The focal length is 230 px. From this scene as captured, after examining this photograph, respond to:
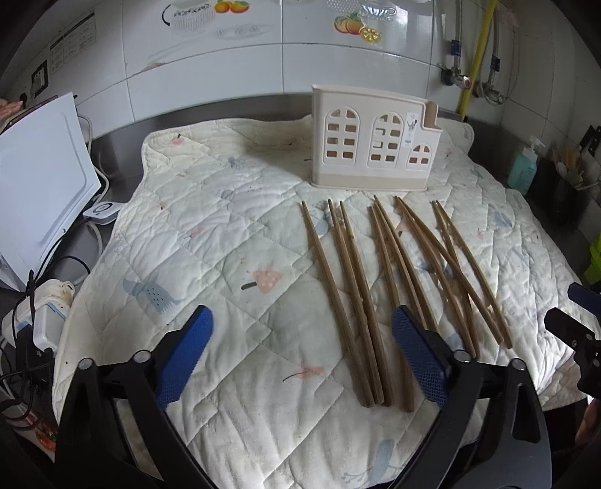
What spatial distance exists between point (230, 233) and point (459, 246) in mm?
282

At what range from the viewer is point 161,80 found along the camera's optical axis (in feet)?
1.02

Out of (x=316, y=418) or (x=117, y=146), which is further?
(x=117, y=146)

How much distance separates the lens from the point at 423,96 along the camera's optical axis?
40.8cm

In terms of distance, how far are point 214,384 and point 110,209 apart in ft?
1.10

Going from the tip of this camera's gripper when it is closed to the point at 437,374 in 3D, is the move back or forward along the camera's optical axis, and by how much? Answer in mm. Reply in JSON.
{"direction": "back", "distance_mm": 68}

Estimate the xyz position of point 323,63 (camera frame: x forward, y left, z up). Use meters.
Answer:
(0.352, -0.041, 0.351)

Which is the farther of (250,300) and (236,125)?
(236,125)

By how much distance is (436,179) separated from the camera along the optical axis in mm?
368

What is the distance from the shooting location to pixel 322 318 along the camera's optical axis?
0.18 meters

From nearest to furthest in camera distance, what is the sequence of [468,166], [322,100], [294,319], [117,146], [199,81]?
[294,319] → [322,100] → [199,81] → [117,146] → [468,166]

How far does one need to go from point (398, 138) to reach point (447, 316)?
0.753ft

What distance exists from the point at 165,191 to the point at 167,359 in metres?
0.34

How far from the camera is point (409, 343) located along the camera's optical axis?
0.09m

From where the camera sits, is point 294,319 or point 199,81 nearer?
point 294,319

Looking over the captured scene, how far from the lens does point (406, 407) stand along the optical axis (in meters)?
0.13

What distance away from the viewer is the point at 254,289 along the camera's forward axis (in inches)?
8.01

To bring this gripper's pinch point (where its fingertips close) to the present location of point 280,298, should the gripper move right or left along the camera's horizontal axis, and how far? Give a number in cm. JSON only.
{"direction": "left", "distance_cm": 2.0}

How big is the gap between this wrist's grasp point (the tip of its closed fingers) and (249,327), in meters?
0.07

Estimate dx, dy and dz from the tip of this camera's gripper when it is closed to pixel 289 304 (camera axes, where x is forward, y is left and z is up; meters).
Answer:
(0.063, 0.011, -0.018)

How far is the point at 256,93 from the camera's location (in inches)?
15.03

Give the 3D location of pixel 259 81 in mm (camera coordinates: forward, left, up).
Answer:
(363, 84, 313)

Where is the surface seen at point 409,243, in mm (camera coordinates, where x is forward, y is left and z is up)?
(247, -124, 0)

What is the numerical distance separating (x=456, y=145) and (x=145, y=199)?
27.74 inches

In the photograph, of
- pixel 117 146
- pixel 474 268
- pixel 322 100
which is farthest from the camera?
pixel 117 146

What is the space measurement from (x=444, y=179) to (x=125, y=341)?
1.736ft

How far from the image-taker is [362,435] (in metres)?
0.12
